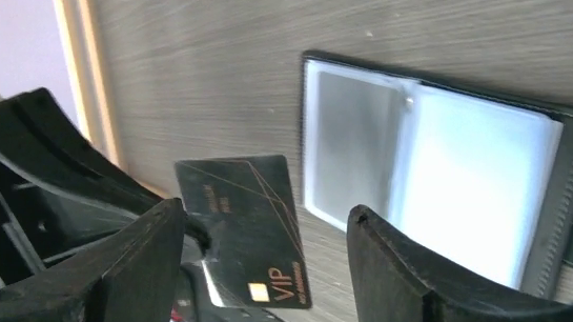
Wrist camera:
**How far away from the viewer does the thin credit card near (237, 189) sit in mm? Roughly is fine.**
203

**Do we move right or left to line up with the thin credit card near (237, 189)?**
left

